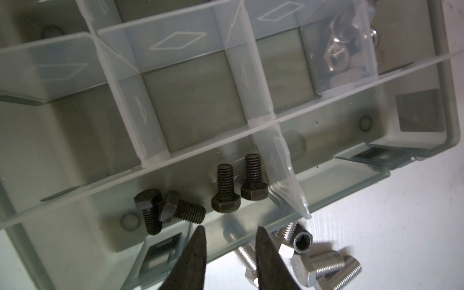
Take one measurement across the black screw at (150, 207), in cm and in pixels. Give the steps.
Physical size ≈ 3.5 cm
Opposite edges: (145, 190), (158, 232)
Apparent size = √((158 - 145)² + (232 - 190)²) = 44 px
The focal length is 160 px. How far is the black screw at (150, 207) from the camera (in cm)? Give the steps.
Distance = focal length · physical size / apparent size = 160 · 3.5 / 44 = 12.7 cm
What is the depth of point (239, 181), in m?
0.15
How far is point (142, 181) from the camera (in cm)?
13.4
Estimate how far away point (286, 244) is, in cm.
13.9
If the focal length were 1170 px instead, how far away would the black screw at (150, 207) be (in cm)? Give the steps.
Distance = focal length · physical size / apparent size = 1170 · 3.5 / 44 = 93.1 cm
